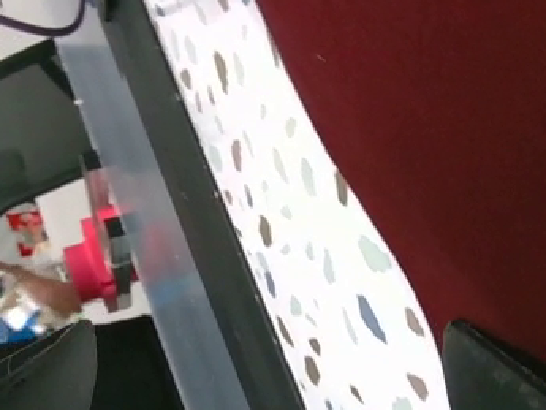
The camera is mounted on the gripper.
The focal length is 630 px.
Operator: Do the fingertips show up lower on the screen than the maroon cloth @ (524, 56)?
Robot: Yes.
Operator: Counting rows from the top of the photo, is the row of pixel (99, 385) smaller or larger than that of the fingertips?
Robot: Larger.
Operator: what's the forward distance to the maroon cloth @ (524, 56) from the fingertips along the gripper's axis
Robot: 19 mm.
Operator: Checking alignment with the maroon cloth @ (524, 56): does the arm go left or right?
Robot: Right.
